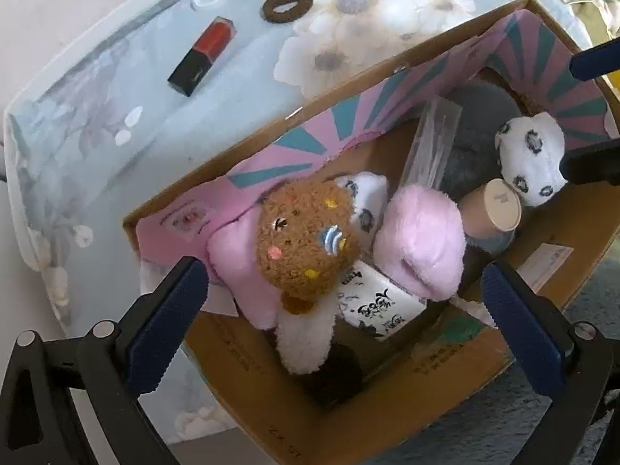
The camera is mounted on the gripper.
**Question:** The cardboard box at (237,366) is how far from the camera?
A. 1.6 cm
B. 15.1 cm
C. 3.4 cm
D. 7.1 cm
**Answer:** B

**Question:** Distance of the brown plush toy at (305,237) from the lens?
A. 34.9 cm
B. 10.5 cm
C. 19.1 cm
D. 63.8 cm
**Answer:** C

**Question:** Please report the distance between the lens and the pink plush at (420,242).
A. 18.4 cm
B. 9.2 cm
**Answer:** A

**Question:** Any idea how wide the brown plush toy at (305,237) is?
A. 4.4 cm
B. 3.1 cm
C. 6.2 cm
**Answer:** C

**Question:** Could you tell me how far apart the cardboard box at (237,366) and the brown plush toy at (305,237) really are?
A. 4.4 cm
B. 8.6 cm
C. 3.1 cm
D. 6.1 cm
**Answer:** B

